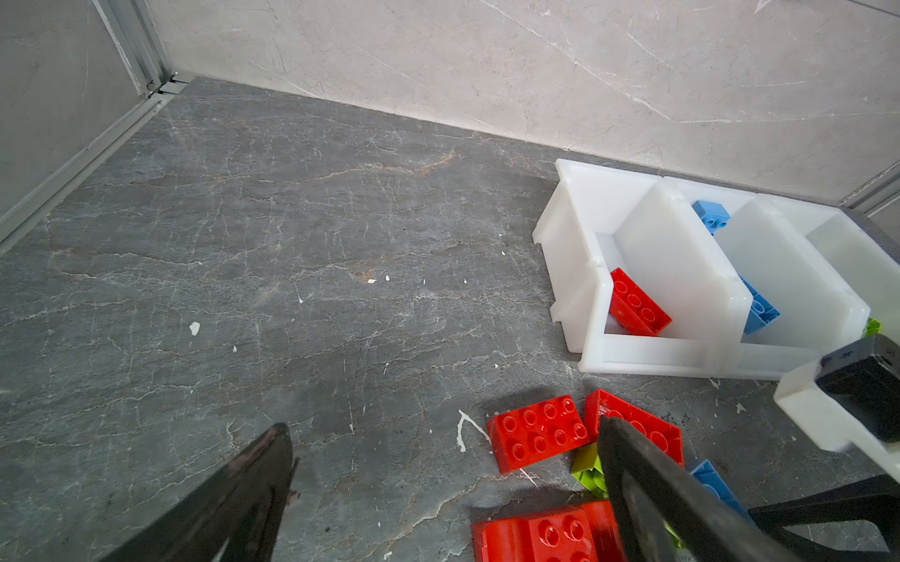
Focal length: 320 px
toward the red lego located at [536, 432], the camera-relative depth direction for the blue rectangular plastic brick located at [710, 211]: closer
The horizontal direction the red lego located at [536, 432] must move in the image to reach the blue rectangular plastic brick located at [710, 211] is right.
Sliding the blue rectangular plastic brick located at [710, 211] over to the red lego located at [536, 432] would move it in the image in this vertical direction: down.
